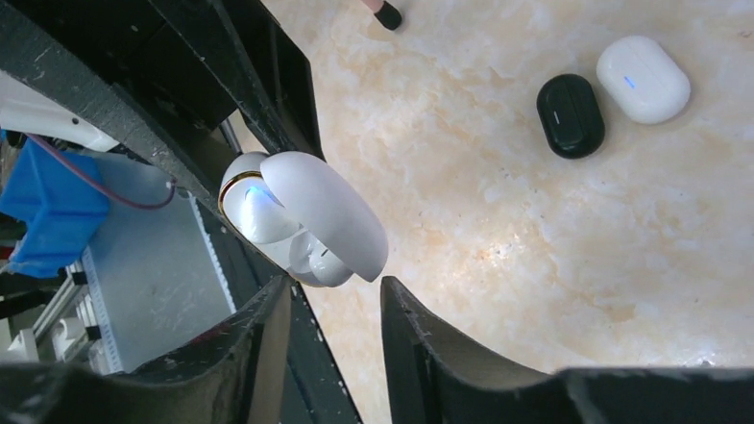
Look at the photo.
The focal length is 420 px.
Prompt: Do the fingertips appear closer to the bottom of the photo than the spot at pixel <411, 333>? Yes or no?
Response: no

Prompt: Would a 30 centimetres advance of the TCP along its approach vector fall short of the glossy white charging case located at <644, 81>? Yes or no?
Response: no

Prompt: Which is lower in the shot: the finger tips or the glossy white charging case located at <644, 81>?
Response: the finger tips

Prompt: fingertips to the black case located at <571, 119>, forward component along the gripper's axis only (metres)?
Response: 0.182 metres

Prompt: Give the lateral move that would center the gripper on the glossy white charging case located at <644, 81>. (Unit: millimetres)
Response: right by 211 millimetres

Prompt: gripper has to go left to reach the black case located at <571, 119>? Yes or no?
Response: no

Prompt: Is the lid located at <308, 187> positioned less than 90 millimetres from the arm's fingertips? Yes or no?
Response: yes

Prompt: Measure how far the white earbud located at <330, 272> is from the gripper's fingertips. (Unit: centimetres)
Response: 2.1 centimetres

